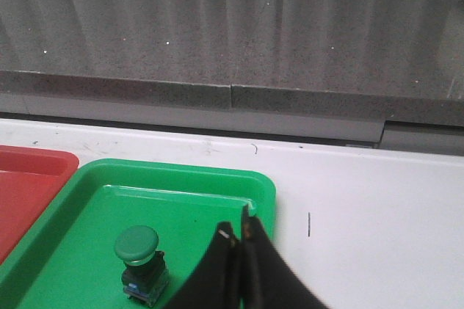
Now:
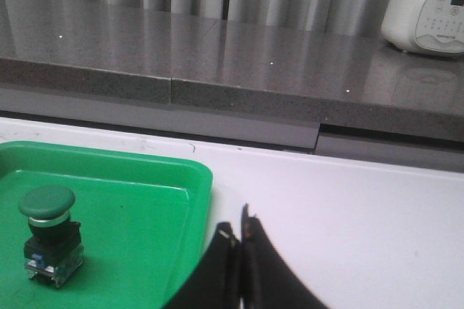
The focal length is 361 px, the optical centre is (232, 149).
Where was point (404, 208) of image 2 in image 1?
out of view
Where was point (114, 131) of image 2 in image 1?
[182, 133]
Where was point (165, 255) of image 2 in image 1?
hidden
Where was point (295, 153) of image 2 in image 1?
[358, 149]
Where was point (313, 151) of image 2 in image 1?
[378, 145]
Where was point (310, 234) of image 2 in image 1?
[372, 247]
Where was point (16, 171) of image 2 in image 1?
[103, 186]
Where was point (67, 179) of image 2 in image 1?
[146, 192]
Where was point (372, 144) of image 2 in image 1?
[443, 136]
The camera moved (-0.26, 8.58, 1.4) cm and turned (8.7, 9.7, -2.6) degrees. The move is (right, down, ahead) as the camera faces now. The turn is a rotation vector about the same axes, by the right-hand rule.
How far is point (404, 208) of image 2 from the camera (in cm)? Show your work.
Same point in image 1: out of view, so can't triangulate
Depth ≈ 46.0 cm
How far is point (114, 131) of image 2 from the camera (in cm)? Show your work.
Same point in image 1: (182, 133)
Lens distortion: small
Corrected for the turn = (182, 133) rotated by (-8.7, -9.7, 2.6) degrees = (117, 185)
Shift in y = 185 - 131 = 54 px
Pixels from centre = 185 - 149 = 36 px
Depth = (focal length · move down - pixels from centre · move ahead) / shift = (361 · 8.58 - 36 · 1.4) / 54 = (3097.38 - 50.4) / 54 = 3046.98 / 54 = 56.4 cm
